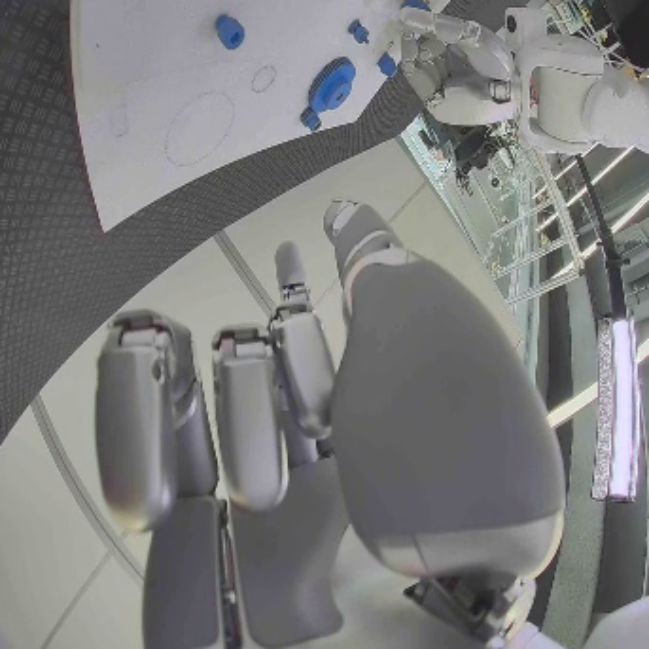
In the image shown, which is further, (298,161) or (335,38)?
(298,161)

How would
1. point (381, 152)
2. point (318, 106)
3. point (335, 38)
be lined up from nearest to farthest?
point (335, 38) < point (318, 106) < point (381, 152)

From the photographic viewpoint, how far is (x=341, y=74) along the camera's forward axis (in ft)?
0.729

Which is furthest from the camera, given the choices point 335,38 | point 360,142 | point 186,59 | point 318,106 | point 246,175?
point 360,142

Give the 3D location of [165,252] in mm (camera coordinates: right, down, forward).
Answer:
(-203, -69, 287)

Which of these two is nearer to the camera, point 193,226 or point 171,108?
point 171,108

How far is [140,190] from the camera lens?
0.175 m

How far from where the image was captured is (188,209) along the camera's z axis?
0.260 metres

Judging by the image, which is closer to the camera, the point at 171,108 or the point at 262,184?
the point at 171,108

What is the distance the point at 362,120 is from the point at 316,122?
210mm

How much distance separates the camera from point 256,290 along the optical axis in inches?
43.48

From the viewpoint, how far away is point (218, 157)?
22.6cm

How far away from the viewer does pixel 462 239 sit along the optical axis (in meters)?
1.218

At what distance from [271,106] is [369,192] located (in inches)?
41.10

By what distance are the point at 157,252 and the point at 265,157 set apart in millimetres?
166

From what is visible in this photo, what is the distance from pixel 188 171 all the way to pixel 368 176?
109.7 centimetres

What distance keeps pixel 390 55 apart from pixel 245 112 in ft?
0.725

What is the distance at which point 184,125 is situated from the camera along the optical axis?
0.522 feet

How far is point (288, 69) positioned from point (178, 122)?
0.343 ft

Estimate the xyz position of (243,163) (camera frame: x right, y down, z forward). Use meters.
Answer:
(-0.101, -0.150, 0.274)

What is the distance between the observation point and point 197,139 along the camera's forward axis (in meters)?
0.183

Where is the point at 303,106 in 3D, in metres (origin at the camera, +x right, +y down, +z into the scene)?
(-0.030, -0.201, 0.254)

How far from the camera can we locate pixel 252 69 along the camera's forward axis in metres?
0.159
